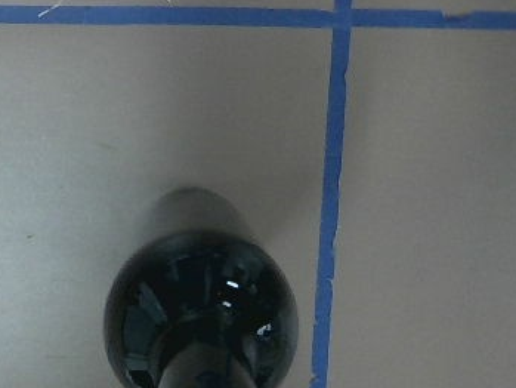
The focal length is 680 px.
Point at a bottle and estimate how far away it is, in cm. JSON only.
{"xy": [200, 307], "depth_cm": 22.7}
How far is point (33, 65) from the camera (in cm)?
38.7
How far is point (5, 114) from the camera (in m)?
0.392
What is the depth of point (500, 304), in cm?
40.1
